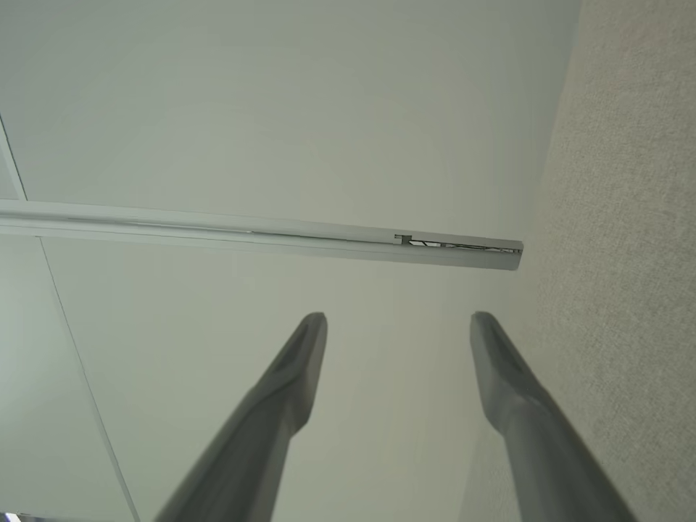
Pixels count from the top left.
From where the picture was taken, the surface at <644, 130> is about 0.194 meters away.
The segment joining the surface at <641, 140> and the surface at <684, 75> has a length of 0.038 meters.
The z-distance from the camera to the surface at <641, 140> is 0.195 meters.
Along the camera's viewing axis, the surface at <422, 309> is 0.761 meters out.
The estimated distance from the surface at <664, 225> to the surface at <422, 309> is 0.608 meters.
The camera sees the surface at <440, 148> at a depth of 0.650 meters.
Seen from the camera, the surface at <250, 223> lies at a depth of 0.690 meters.
